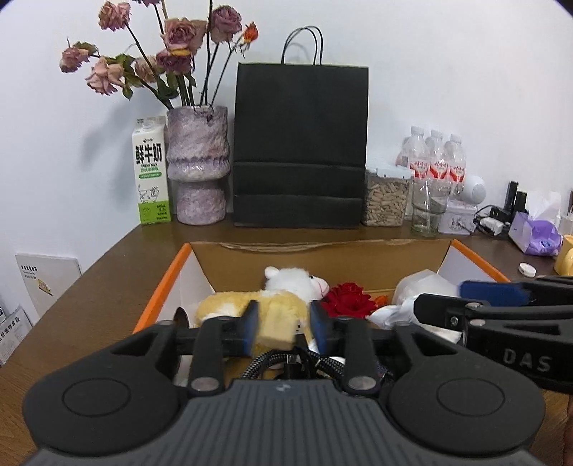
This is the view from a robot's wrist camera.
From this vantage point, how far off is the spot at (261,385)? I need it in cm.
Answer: approx. 5.9 centimetres
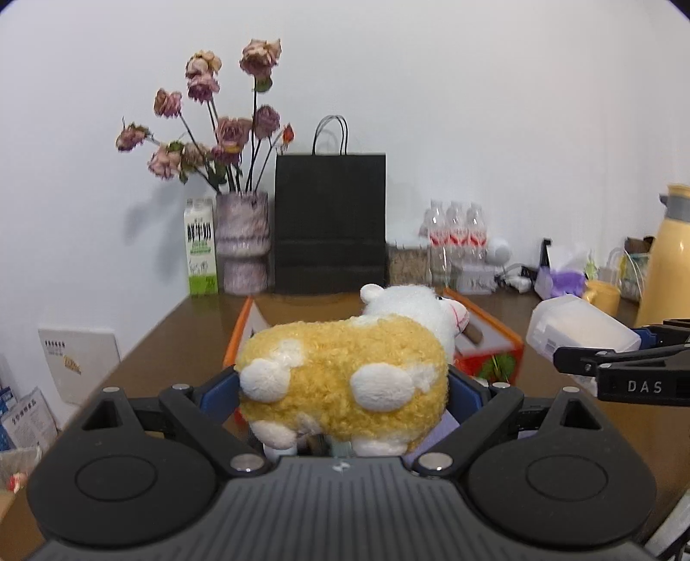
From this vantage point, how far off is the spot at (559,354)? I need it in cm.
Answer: approx. 18.4 centimetres
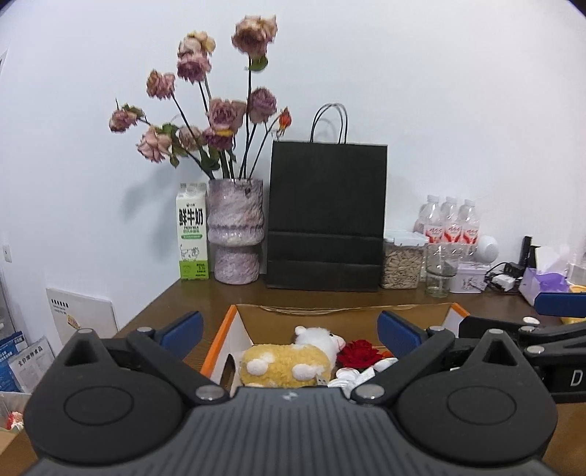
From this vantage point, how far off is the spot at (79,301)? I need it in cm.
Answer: approx. 80.3 centimetres
